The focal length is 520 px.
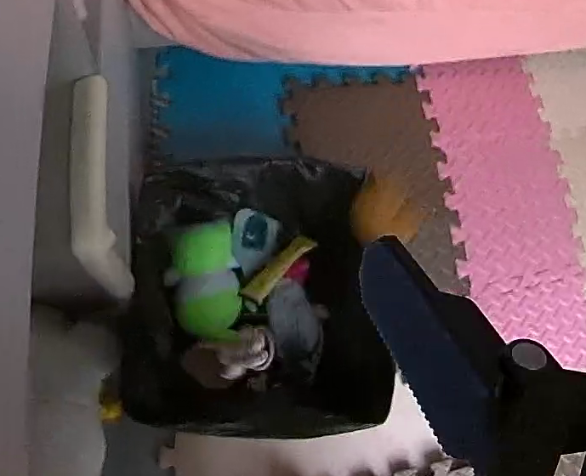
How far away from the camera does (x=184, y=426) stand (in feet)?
1.979

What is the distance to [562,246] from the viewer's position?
0.979m

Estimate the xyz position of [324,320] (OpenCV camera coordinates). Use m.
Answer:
(0.054, 0.133, 0.835)

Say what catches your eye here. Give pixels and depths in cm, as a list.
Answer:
- green plush (205, 272): 81.7 cm
- black bin (349, 404): 69.4 cm
- small plaid toy (247, 349): 79.4 cm

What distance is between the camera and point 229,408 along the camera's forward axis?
68.7 cm

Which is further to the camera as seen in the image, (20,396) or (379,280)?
(20,396)

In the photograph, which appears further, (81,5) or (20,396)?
(81,5)

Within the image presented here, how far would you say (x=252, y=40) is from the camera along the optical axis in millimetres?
848

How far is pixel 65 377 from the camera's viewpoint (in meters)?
0.648

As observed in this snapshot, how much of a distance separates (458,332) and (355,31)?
2.876 feet

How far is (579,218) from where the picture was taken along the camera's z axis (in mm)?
1002

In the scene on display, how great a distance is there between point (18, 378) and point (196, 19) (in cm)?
67.5

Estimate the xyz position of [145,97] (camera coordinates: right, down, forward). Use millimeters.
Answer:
(-270, -260, 918)

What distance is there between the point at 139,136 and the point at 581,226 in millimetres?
905

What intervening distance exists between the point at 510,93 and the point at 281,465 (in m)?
0.861

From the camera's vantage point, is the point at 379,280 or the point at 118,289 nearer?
the point at 379,280

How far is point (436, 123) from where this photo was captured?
1018 mm

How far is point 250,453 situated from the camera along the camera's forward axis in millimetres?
822
